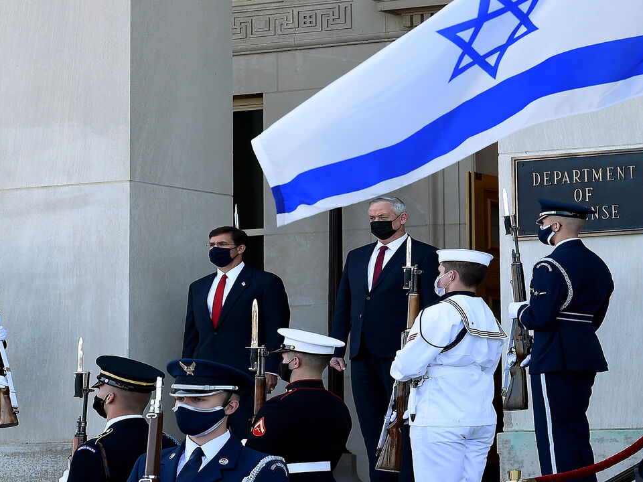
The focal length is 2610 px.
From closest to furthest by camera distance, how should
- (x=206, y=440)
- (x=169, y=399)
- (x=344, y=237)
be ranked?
(x=206, y=440) < (x=169, y=399) < (x=344, y=237)

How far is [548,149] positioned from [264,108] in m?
8.26

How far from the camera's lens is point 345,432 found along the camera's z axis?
13.0 metres

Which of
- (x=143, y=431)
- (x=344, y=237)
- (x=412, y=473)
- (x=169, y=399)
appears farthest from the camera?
(x=344, y=237)

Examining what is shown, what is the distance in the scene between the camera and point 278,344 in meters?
17.6

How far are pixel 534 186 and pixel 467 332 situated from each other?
343 centimetres

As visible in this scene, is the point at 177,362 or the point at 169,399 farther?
the point at 169,399

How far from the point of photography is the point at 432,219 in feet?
79.0

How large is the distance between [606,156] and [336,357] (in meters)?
2.26

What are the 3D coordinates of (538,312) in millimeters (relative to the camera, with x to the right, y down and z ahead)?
(1236, 406, 14842)

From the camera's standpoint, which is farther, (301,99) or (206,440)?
(301,99)

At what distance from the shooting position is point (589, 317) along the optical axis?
15082 mm

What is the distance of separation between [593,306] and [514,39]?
4.65 metres

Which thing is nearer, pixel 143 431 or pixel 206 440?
pixel 206 440

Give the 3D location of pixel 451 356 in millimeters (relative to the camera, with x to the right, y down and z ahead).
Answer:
(702, 625, 14136)

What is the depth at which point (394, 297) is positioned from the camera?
56.1 feet

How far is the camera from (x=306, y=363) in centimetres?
1338

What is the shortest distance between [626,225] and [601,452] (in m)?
1.47

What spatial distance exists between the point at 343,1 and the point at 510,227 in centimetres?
908

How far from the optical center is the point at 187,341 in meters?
18.0

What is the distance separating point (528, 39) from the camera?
35.0 feet

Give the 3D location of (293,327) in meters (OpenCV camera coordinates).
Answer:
(-0.27, 0.81, 24.49)

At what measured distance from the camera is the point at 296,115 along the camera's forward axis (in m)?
10.5
